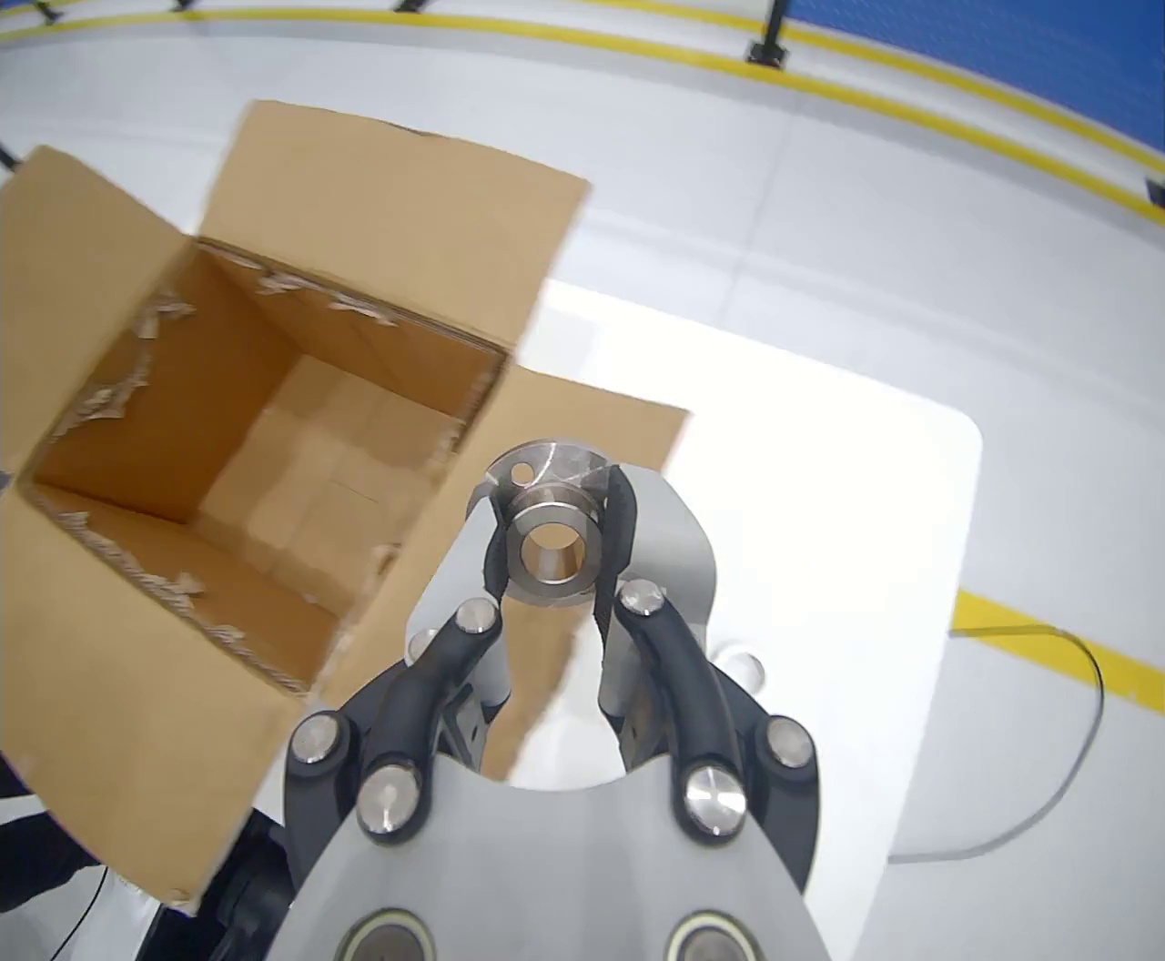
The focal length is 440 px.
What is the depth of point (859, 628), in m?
0.38
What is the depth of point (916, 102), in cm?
136.1
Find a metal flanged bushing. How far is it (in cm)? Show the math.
Location: (548, 489)
Edges: (528, 603), (544, 440)
Apparent size = √((544 - 528)² + (603 - 440)²) = 164 px
Real size ≈ 5.2 cm
Depth = focal length × real size / apparent size = 440 × 5.2 / 164 = 14.0 cm
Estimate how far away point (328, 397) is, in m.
0.47
